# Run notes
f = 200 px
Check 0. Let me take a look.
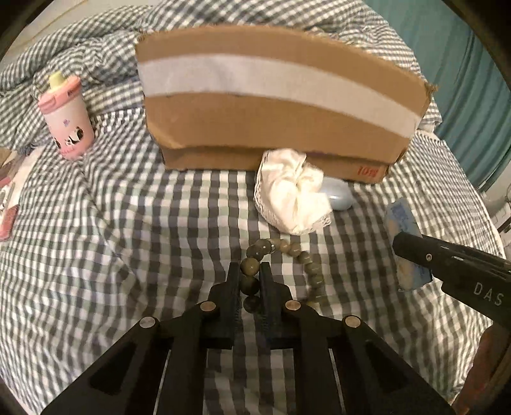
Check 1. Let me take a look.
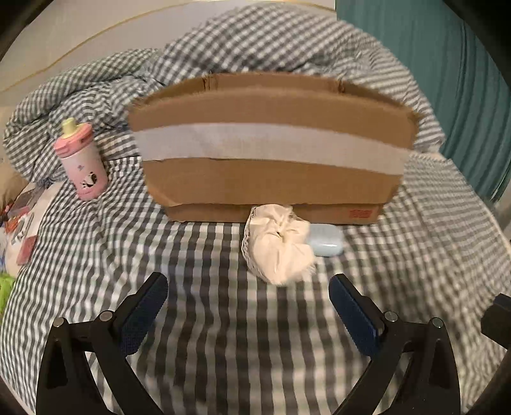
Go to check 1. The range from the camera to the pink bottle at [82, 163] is 244 mm.
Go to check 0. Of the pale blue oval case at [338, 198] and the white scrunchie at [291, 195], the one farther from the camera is the pale blue oval case.
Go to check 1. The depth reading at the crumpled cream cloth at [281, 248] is 172 mm.
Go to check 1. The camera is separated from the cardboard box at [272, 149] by 148 mm.
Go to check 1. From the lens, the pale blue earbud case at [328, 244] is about 196 mm away.
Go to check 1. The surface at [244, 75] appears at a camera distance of 271 mm.
